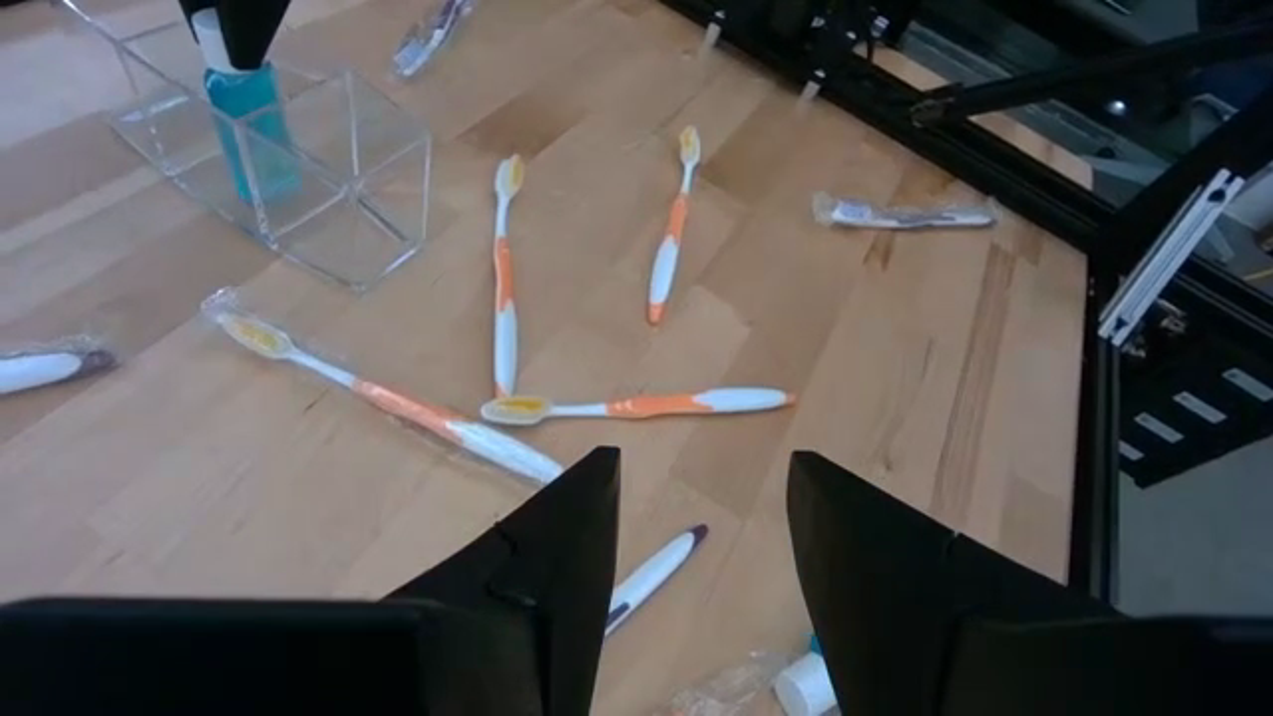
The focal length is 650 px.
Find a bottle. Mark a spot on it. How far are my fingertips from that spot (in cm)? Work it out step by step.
Where the fingertips would meet: at (702, 477), depth: about 11.0 cm
Bottle: at (241, 88), depth: about 28.5 cm
Ahead = object depth - fingertip depth = 28.5 - 11.0 = 17.5 cm
Right of the fingertips: about -19.0 cm
Down from the fingertips: about -14.3 cm
Total distance = sqrt(ahead^2 + right^2 + down^2) = sqrt(17.5^2 + (-19.0)^2 + (-14.3)^2) = 29.5 cm
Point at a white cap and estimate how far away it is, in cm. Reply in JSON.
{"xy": [802, 685], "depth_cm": 28.6}
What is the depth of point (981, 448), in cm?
42.1
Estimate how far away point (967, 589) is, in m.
0.061
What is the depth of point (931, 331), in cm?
47.0
